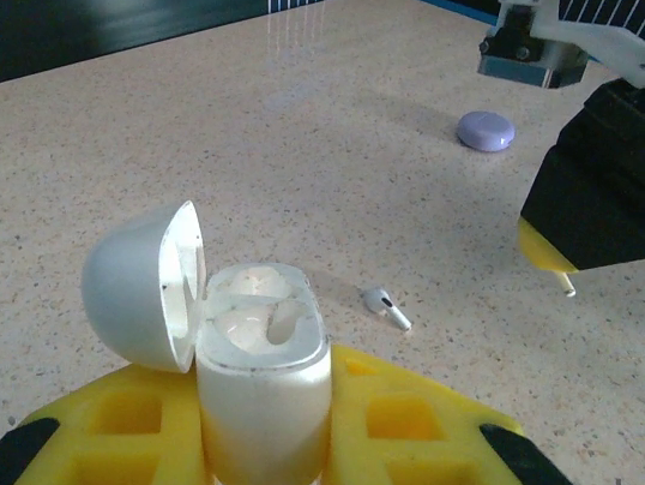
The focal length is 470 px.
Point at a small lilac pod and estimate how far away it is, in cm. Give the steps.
Location: (486, 130)
Opposite edges: (456, 131), (514, 131)
Apparent size = 514 − 456 = 58 px
Physical size ≈ 5.0 cm
Distance = focal length × physical size / apparent size = 470 × 5.0 / 58 = 40.5 cm
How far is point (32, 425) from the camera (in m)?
0.060
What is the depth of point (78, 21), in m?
0.548
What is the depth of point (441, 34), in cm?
64.5
